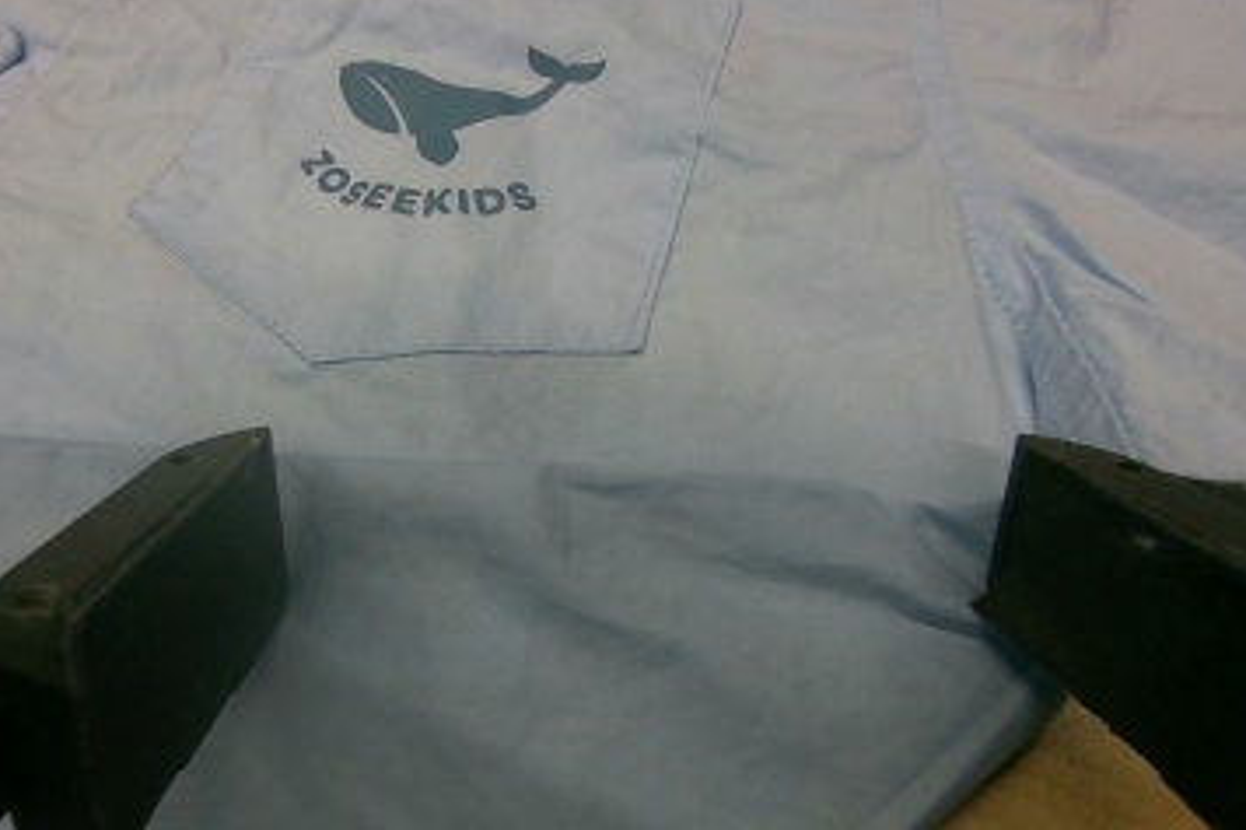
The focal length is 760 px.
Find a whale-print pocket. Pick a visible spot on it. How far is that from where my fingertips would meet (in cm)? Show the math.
Where the fingertips would meet: at (626, 453), depth: about 11.2 cm
Whale-print pocket: at (421, 190), depth: about 12.9 cm
Ahead = object depth - fingertip depth = 12.9 - 11.2 = 1.7 cm
Right of the fingertips: about -3.3 cm
Down from the fingertips: about -4.4 cm
Distance = sqrt(ahead^2 + right^2 + down^2) = sqrt(1.7^2 + (-3.3)^2 + (-4.4)^2) = 5.8 cm
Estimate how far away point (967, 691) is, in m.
0.082
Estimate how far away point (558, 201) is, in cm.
12.0
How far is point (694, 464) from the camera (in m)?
0.092
